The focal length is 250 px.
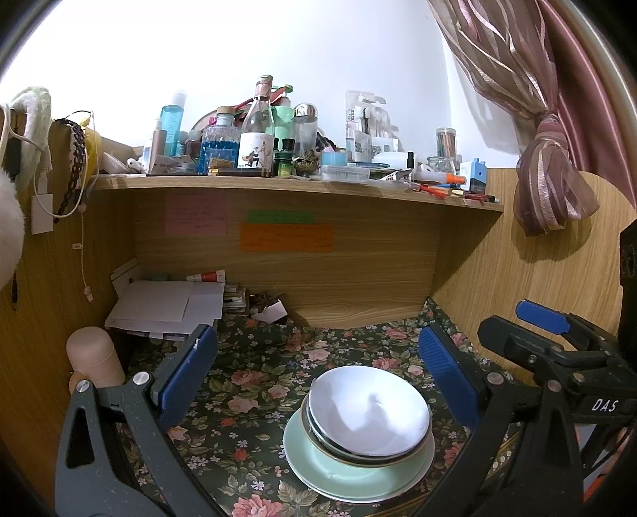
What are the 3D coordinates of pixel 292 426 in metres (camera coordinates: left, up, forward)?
(0.033, -0.218, 0.256)

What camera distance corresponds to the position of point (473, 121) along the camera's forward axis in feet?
1.603

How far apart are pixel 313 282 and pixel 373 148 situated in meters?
0.335

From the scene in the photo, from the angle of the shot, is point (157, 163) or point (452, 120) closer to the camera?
point (157, 163)

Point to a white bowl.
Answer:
(368,410)

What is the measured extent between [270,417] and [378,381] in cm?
16.5

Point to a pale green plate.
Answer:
[350,471]

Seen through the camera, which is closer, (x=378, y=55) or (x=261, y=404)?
(x=261, y=404)

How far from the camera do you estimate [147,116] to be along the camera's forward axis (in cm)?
39.7

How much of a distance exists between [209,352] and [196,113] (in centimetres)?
54.9

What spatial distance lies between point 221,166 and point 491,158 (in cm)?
59.3

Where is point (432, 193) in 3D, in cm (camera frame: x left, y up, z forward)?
(-18.5, 10.2, 35.5)

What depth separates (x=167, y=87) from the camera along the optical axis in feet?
1.285

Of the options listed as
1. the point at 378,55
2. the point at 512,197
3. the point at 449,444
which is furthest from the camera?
the point at 378,55

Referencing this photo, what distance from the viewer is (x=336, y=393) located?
0.914 ft

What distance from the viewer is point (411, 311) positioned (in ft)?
2.167

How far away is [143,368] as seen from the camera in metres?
0.318

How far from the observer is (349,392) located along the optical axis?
0.939 ft

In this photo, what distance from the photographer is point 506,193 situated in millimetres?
386

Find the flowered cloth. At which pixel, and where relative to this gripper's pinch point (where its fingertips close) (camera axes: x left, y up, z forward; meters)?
[254,382], offset (0.111, -0.187, 0.248)
